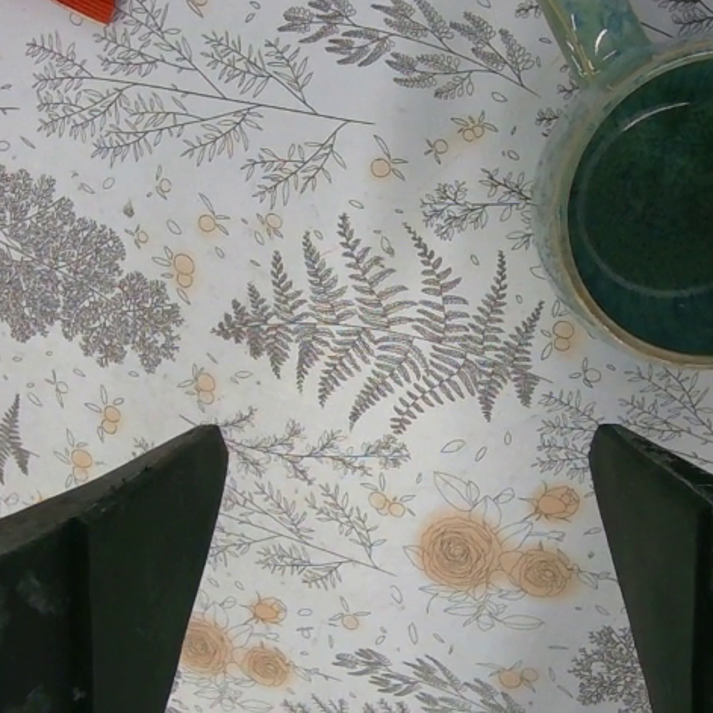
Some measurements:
Question: Suppose the robot wants the handle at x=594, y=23 to leave its view as fast as possible. Should it rotate the camera right or left?
Answer: Left

Question: If the gripper is at the image centre, which way, right or left, must it move in the image to reach the handle?
Answer: Right

